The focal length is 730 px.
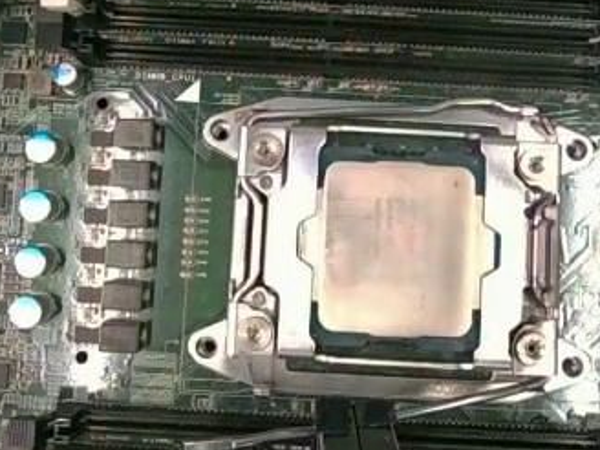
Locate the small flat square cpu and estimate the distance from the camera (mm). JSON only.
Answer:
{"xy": [397, 249], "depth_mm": 183}

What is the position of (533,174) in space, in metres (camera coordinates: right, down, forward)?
(0.059, -0.013, 0.184)

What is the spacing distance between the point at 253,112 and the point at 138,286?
0.173 feet

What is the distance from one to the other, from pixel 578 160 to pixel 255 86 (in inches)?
3.46

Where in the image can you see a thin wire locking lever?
(247, 441)

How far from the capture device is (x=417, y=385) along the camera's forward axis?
7.39 inches

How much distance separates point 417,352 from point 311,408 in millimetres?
31

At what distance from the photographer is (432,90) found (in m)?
0.190

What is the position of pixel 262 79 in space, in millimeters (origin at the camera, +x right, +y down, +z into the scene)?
(-10, -39, 191)

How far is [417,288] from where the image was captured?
0.599ft

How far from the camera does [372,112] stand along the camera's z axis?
187 millimetres

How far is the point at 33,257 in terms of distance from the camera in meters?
0.182

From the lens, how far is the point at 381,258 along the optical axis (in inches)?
7.20

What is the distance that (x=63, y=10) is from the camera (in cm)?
17.4

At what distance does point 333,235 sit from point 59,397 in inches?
3.21

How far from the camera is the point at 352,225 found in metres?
0.183

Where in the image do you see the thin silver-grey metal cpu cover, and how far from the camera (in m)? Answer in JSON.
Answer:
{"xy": [258, 258], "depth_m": 0.186}
